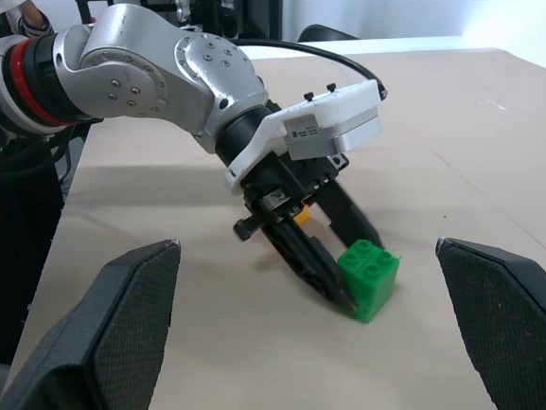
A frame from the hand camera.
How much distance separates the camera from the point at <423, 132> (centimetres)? Approximately 44.6 centimetres.
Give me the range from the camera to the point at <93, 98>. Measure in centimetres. Approximately 23.4 centimetres.
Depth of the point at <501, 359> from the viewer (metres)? Approximately 0.074 metres.
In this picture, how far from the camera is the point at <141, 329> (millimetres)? Approximately 73 millimetres.
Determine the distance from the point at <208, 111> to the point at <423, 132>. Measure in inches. Approximately 12.0 inches.
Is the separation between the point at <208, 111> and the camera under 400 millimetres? Yes.
